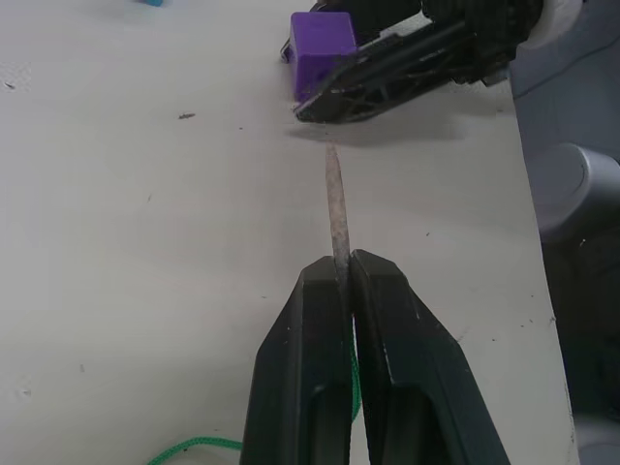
Q1. How far is the point at (238, 253) away from the point at (469, 232) in mm? Digits only.
A1. 95

Q2. i need the depth for the point at (469, 232)
Use mm. Digits only.
A2. 159

Q3. What's the z-distance of the point at (110, 292) from the camera in mm? Digits only.
A3. 134

Q4. Which is nearer in depth, the point at (490, 150) or the point at (238, 253)?
A4. point at (238, 253)

Q5. Straight-line distance, the point at (190, 130) to the point at (490, 150) in mm? Digits only.
A5. 140

Q6. depth of the point at (545, 27)
Use mm. Digits only.
A6. 160

Q7. please estimate depth for the point at (190, 130)
Use mm. Digits only.
A7. 171

